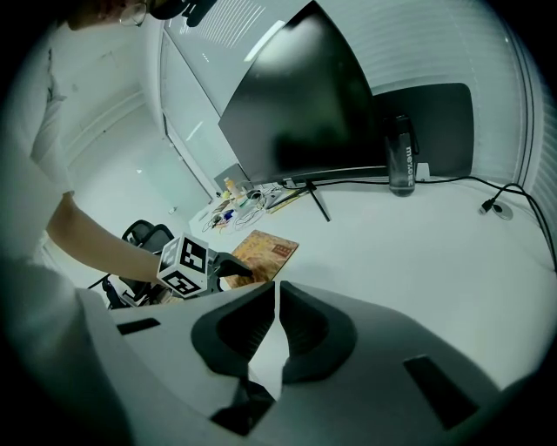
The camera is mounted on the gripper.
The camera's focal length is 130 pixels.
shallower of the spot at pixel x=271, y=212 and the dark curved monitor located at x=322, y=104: dark curved monitor located at x=322, y=104
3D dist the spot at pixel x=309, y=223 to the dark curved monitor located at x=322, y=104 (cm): 30
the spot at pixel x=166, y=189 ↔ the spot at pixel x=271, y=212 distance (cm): 286
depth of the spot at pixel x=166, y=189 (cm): 218
